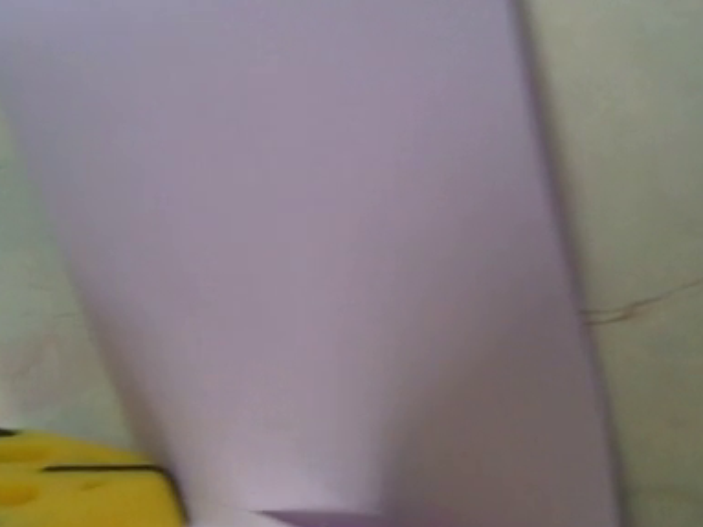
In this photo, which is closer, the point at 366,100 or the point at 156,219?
the point at 366,100

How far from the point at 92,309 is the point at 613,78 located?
4.24 inches

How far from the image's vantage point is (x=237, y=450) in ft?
0.388

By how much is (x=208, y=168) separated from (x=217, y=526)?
6.7 cm

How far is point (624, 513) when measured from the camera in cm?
7.4

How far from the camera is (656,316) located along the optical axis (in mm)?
67

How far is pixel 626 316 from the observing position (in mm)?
68

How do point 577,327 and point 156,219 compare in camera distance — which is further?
point 156,219

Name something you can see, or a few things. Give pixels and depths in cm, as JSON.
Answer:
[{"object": "curved paper", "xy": [300, 230], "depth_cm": 9.5}]

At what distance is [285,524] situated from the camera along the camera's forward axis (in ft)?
0.377

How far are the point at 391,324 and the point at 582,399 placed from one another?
0.025m

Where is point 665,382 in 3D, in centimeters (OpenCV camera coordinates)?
(2.9, 1.1, 6.8)

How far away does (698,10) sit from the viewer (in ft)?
0.191

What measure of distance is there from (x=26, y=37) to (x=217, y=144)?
0.172 ft

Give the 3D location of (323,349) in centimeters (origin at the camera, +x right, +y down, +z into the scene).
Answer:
(-0.4, 1.2, 9.8)

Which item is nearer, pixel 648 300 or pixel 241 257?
pixel 648 300

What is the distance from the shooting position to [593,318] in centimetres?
7.1

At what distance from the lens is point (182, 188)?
0.109m
